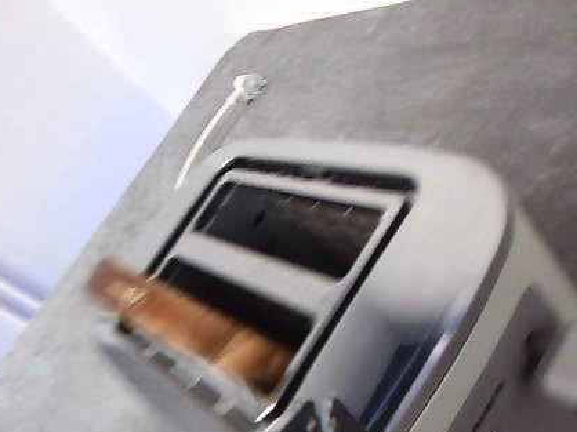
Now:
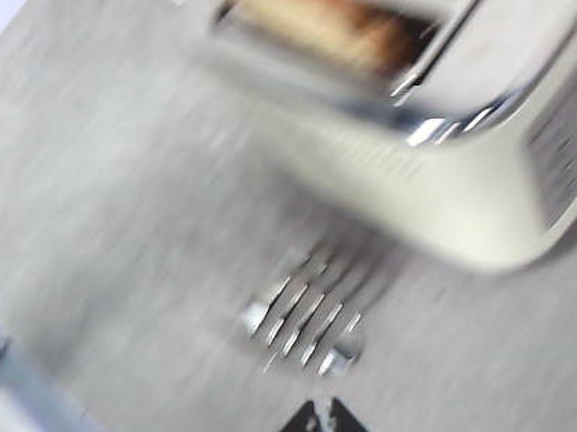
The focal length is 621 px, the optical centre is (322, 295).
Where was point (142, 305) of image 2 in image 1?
out of view
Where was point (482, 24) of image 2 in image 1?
[346, 333]
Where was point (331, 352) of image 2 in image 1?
out of view
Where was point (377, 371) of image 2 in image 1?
out of view
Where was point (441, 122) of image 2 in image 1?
out of view
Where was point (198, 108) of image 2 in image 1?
hidden
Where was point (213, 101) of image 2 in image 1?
hidden
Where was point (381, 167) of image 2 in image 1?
out of view
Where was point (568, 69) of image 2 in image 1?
[468, 383]
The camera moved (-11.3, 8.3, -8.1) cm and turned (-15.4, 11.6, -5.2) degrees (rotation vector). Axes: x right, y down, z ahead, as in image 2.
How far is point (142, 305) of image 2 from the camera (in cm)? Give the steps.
Same point in image 1: out of view, so can't triangulate
Depth by eye ≈ 57.0 cm
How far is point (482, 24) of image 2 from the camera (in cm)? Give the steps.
Same point in image 1: (346, 333)
Lens distortion: small
Without the rotation = (346, 333) rotated by (15.4, -11.6, 5.2) degrees = (222, 159)
Shift in x = 222 - 482 = -260 px
Pixels from centre = 222 - 322 = -100 px
Depth = (focal length × move right - pixels from centre × move ahead) / shift = (621 × (-11.3) - (-100) × (-8.1)) / (-260) = (-7017.3 - 810) / (-260) = -7827.3 / (-260) = 30.1 cm
